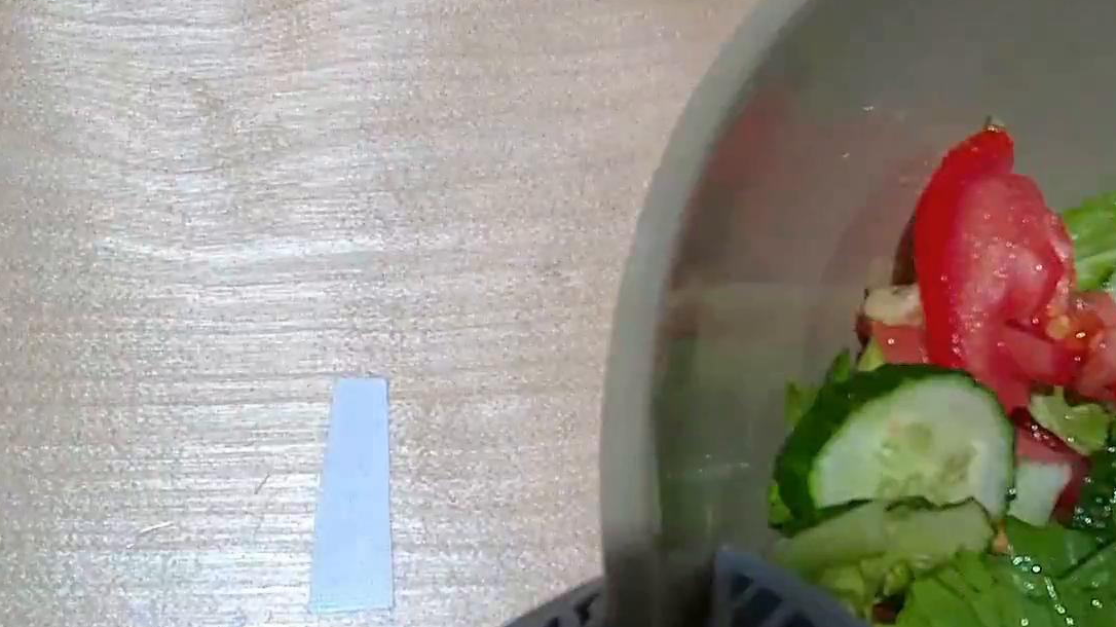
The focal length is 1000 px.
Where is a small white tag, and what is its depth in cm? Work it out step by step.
Position in the image: (348, 578)
Edge pixels: (350, 378), (350, 611)
Size in the image = 611 - 378 = 233 px
True size: about 4.5 cm
Depth = focal length * true size / size in the image = 1000 * 4.5 / 233 = 19.3 cm
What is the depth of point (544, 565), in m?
0.187
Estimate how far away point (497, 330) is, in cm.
20.7
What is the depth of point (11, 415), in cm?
17.9
